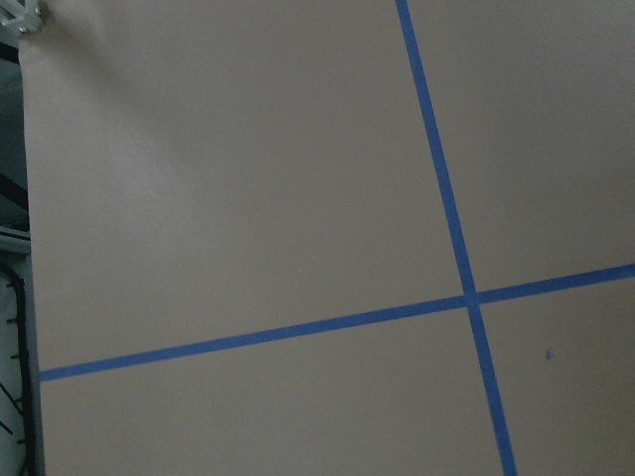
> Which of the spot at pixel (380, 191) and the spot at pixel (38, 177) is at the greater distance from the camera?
spot at pixel (38, 177)
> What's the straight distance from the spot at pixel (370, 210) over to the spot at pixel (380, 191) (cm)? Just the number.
1.9
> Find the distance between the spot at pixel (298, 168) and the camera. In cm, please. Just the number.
42.1
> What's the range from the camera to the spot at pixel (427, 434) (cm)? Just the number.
36.7
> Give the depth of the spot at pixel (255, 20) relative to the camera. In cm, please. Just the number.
45.3
